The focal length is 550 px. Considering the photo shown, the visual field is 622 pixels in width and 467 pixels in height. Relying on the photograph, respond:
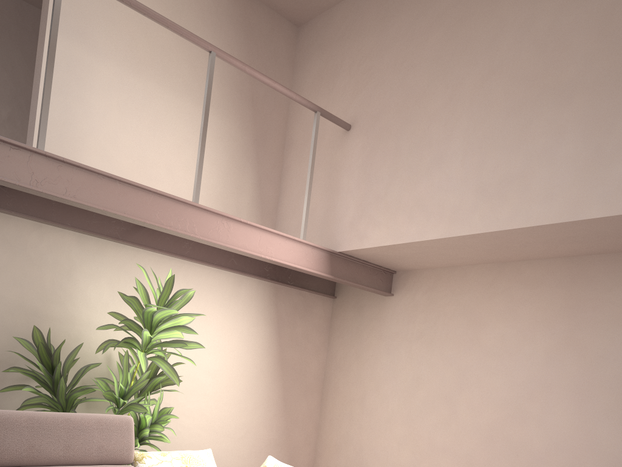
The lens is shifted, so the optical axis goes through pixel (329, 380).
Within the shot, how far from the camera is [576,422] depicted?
3.44 meters

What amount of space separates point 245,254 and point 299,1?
7.75 feet

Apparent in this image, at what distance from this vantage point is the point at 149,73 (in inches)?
154

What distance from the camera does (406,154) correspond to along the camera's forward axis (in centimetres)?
374

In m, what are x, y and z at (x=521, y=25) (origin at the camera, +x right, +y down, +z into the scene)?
(1.11, -2.06, 3.19)

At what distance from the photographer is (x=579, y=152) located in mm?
2879

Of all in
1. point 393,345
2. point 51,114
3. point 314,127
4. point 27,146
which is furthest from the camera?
point 393,345

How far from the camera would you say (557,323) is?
3582mm

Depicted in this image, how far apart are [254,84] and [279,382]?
2458 millimetres

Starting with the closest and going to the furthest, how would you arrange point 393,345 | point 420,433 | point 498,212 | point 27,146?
point 27,146, point 498,212, point 420,433, point 393,345

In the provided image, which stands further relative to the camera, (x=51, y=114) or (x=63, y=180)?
(x=51, y=114)

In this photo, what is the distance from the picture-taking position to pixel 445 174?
349 cm

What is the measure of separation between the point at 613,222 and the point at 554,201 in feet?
1.04

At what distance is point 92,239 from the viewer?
363 cm

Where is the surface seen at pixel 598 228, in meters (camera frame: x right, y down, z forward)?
(1.44, -0.81, 2.94)

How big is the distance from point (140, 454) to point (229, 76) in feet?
10.2

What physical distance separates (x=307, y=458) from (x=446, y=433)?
4.86ft

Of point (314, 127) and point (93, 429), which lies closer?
point (93, 429)

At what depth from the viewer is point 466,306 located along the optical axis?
4.09 meters

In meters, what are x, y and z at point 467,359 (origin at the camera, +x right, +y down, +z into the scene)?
(1.01, -0.16, 4.05)

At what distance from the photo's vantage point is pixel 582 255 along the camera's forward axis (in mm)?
3484

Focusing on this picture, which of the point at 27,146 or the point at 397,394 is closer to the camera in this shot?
the point at 27,146

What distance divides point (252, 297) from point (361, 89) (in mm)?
1781
